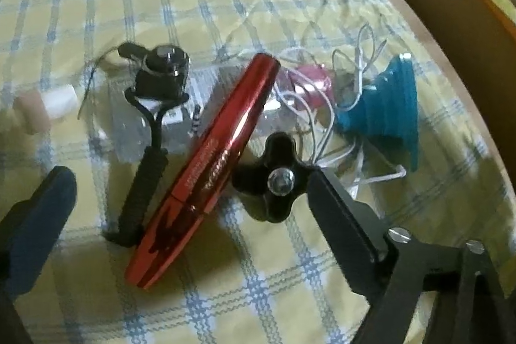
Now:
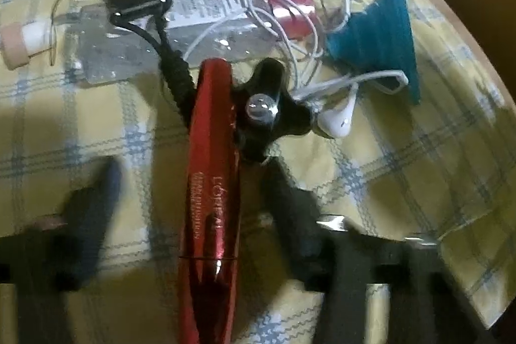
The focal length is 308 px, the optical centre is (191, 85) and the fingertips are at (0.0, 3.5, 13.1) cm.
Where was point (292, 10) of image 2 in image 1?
[309, 87]
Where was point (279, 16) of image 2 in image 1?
[298, 92]
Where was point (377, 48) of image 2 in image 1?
[383, 121]
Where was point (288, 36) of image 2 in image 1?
[307, 111]
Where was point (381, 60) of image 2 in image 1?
[386, 131]
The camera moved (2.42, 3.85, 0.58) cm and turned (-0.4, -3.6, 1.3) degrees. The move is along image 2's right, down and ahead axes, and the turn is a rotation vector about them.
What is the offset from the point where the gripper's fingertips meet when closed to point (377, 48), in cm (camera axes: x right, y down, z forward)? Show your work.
Same point in image 1: (383, 121)
Lens distortion: too large to triangulate
Estimated depth ≈ 13.8 cm
Right of the camera ≈ 9.6 cm
Down from the camera ≈ -1.9 cm
Offset = (right, down, depth) − fingertips = (9.6, -1.9, 13.8) − (0.0, 3.5, 13.1) = (9.6, -5.4, 0.7) cm
Between the fingers? no
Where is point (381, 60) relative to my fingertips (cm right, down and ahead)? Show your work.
Same point in image 1: (386, 131)
Lens distortion: too large to triangulate
Estimated depth ≈ 13.9 cm
Right of the camera ≈ 10.0 cm
Down from the camera ≈ -1.3 cm
Offset = (right, down, depth) − fingertips = (10.0, -1.3, 13.9) − (0.0, 3.5, 13.1) = (10.0, -4.8, 0.8) cm
Between the fingers? no
